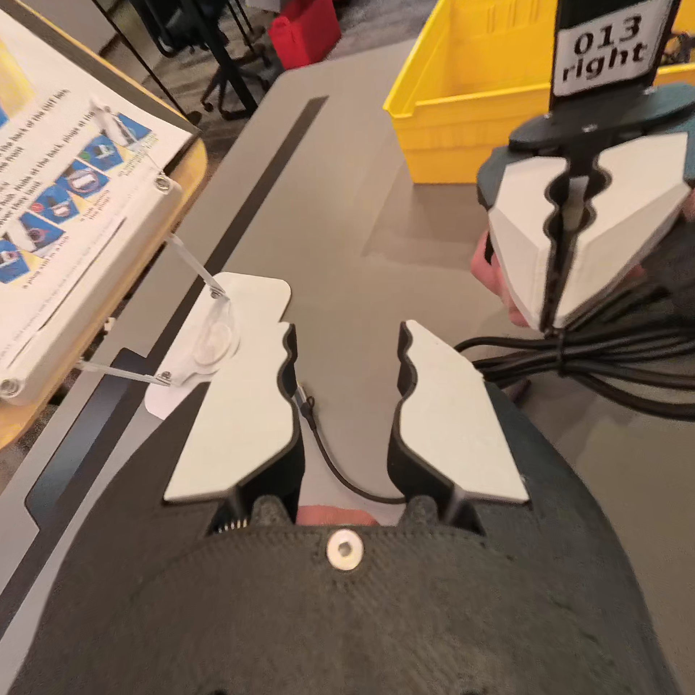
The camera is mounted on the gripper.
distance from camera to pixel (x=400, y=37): 1.883 m
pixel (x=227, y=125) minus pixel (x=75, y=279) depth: 2.078 m
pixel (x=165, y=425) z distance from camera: 0.076 m
